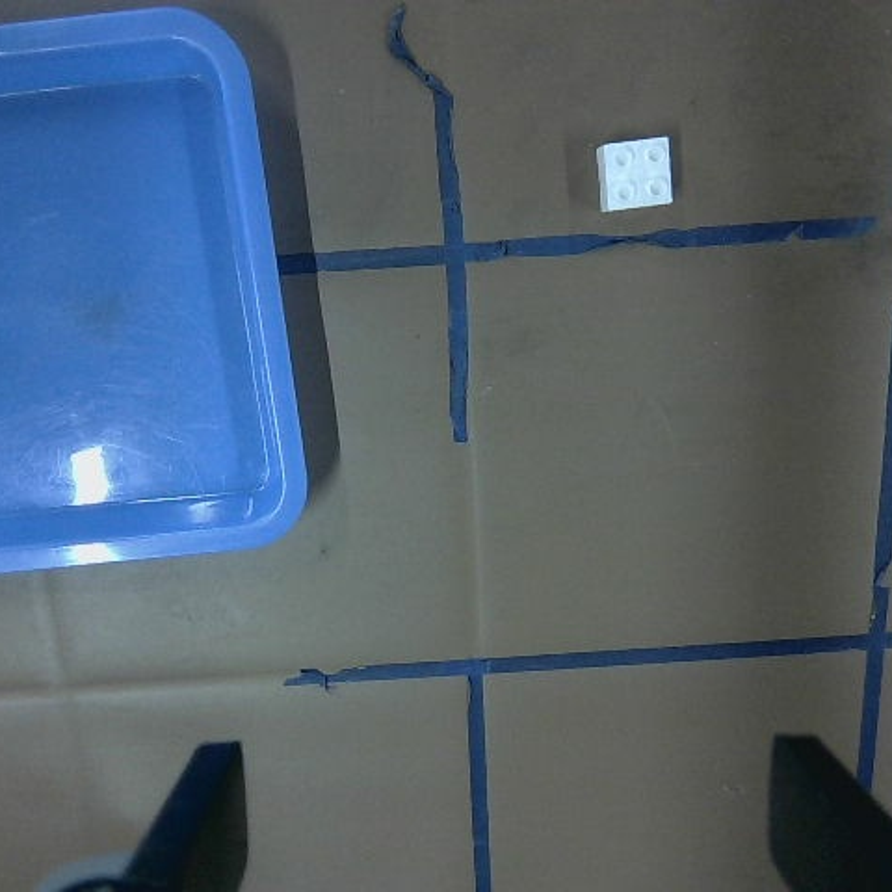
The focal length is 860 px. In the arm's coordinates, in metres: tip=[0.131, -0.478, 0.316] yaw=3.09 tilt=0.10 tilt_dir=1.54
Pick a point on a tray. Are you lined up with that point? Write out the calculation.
Tray: pixel (69, 389)
Where the gripper would land: (460, 438)
Offset right in the image: about -0.211 m
Offset up in the image: about 0.030 m
Image right, in the arm's axes = (cos(yaw), sin(yaw)) = (cos(3.09), sin(3.09)) = (-0.999, 0.052)
Image up, in the arm's axes = (-sin(yaw), cos(yaw)) = (-0.052, -0.999)
Move = offset right * image right + offset up * image up = -0.211 * (-0.999, 0.052) + 0.030 * (-0.052, -0.999) = (0.209, -0.041) m
Goal = tip + move = (0.131, -0.478) + (0.209, -0.041) = (0.340, -0.519) m
Length of the move = sqrt(0.209^2 + (-0.041)^2) = 0.213 m
Lined up (within 0.02 m)? 0.213 >= 0.02, so no
